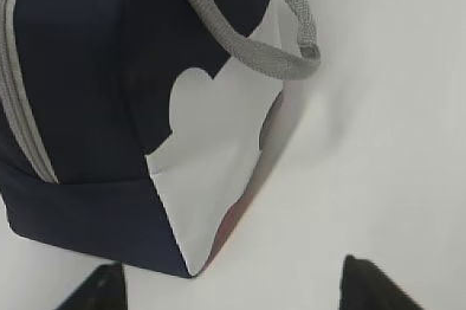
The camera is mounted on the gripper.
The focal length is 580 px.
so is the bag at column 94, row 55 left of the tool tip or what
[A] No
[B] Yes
B
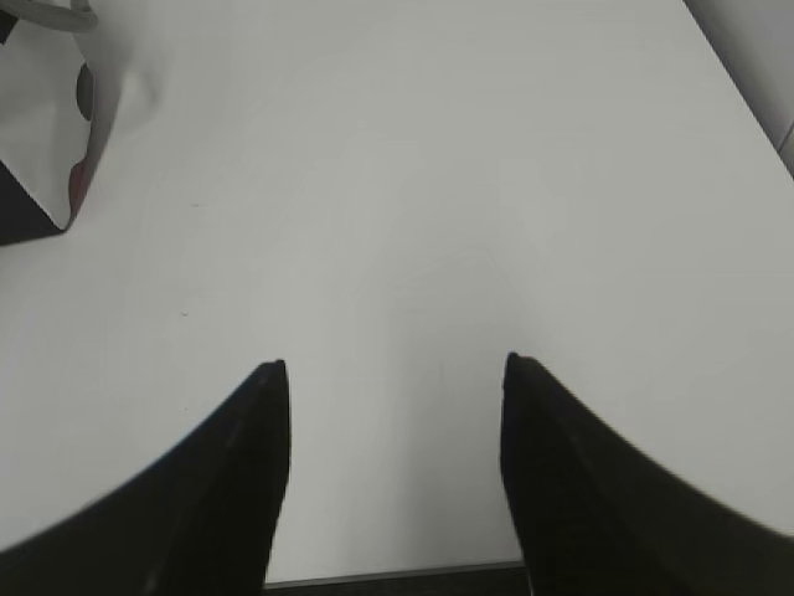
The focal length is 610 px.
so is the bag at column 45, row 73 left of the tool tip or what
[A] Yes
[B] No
A
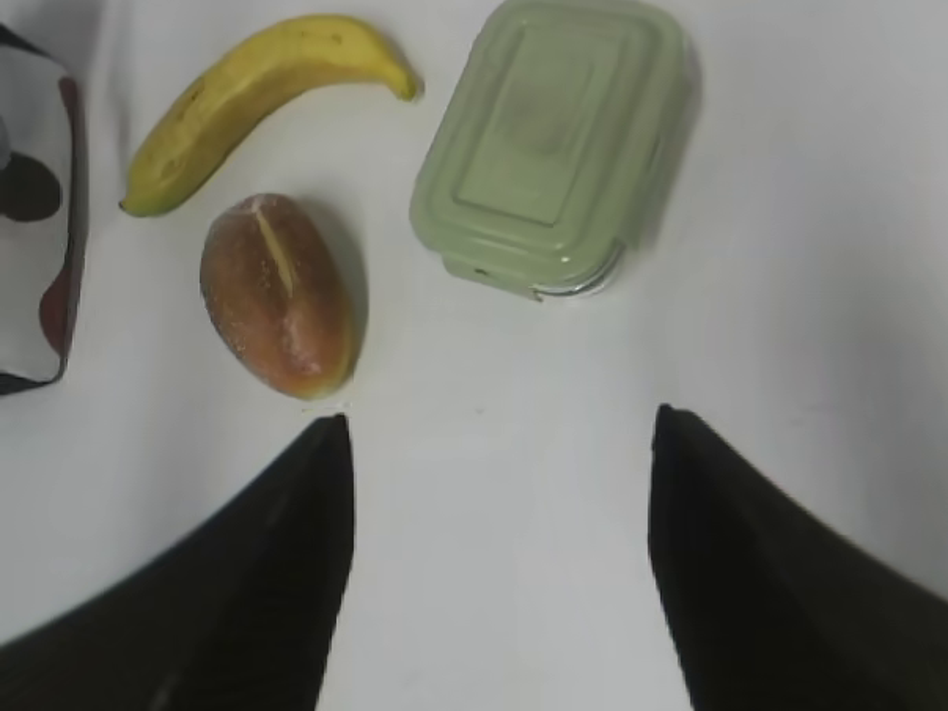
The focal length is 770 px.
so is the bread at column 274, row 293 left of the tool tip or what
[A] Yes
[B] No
A
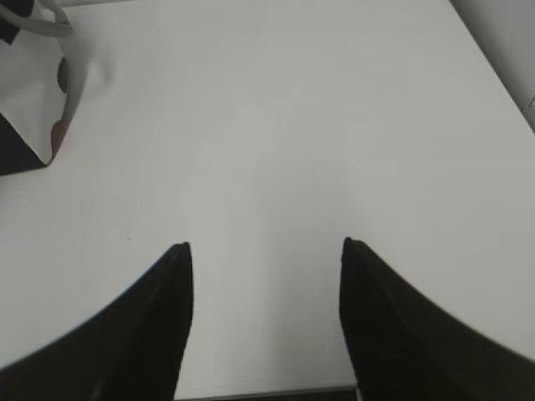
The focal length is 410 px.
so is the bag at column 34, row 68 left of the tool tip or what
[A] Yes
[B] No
A
